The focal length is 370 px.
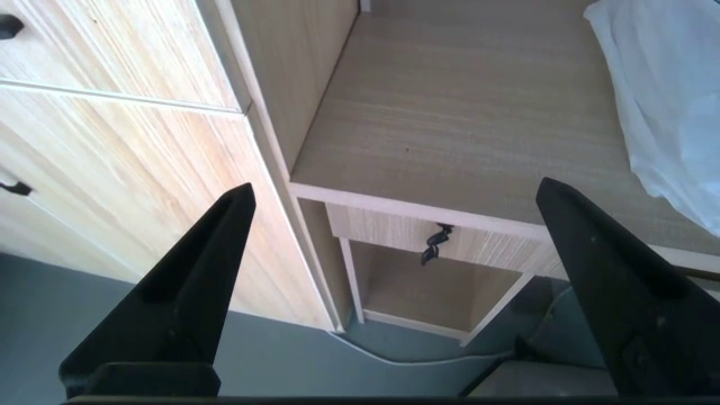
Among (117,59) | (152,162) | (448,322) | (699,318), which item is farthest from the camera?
(448,322)

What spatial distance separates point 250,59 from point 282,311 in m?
0.668

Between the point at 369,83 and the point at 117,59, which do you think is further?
the point at 369,83

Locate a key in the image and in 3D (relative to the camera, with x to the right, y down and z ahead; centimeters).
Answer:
(433, 239), at (8.3, 3.3, 41.0)

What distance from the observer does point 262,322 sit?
1.036 metres

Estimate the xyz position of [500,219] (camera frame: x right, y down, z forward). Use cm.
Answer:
(13.8, 1.0, 35.8)

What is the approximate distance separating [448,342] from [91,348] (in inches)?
39.65

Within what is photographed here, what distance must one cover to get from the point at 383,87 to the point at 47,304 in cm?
127.4

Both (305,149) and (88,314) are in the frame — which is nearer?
(305,149)

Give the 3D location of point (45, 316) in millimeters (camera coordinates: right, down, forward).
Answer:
(-944, 323, 1107)

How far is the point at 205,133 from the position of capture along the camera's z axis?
329 millimetres

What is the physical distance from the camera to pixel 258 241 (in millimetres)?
512

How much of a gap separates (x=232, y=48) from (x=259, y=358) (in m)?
0.902

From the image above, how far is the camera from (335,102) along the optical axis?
1.440 feet

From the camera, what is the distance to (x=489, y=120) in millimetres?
421

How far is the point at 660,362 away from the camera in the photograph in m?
0.078

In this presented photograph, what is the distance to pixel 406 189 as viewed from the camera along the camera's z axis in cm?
37.6

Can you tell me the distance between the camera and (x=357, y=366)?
96.4cm
